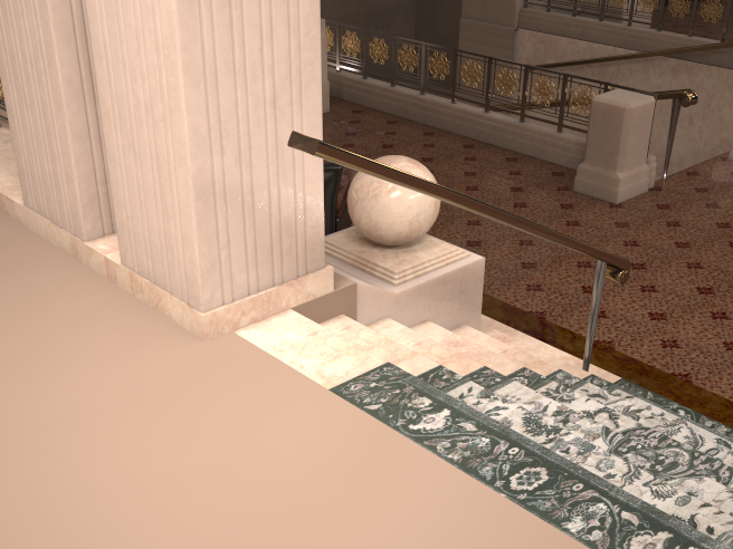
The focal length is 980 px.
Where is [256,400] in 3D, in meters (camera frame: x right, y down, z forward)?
(-0.43, 0.50, 3.84)

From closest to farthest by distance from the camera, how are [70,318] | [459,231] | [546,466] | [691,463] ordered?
1. [546,466]
2. [691,463]
3. [70,318]
4. [459,231]

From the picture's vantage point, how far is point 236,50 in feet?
12.9

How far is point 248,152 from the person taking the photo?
13.6 ft

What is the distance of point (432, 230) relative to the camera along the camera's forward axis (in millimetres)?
7893

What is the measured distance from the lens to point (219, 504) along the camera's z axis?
3.24 meters

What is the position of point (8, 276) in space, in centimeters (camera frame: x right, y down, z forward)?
(-179, 1, 487)

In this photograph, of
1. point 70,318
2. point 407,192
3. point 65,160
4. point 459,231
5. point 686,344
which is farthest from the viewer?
point 459,231

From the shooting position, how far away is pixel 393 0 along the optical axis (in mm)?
22777

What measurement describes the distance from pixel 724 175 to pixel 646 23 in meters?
4.79

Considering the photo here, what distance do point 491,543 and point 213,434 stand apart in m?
1.14

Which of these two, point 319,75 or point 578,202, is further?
point 578,202

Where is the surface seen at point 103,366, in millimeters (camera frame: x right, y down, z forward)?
(-1104, 385, 4069)

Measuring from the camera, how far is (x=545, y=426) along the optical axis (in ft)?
12.9

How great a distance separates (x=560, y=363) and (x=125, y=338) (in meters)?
2.42

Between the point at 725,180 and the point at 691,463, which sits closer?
the point at 691,463

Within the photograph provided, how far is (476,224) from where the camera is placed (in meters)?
8.00

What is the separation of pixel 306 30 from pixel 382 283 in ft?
4.84

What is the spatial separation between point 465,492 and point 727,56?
411 inches

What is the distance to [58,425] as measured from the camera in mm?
3667

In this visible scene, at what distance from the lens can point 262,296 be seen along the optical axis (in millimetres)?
4415

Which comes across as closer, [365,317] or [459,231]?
[365,317]

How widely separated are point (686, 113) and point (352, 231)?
337 inches
